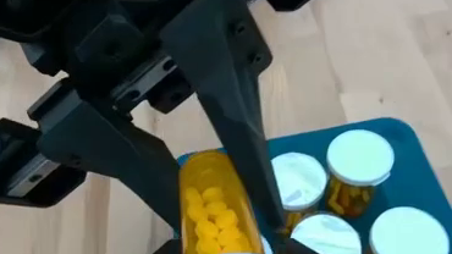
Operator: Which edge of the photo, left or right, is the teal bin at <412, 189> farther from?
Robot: left
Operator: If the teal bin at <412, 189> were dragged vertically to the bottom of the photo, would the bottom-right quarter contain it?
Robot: yes
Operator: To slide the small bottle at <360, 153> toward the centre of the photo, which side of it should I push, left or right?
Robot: right
